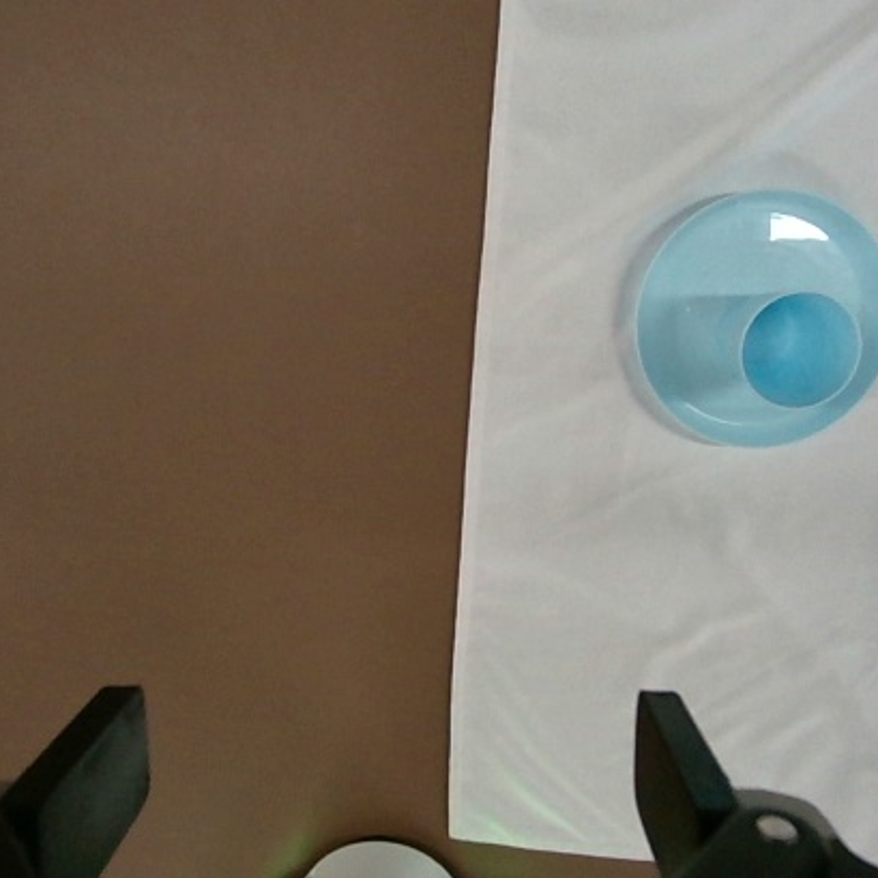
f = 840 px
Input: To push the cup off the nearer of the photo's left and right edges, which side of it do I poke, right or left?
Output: left
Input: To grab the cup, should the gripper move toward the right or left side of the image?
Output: right
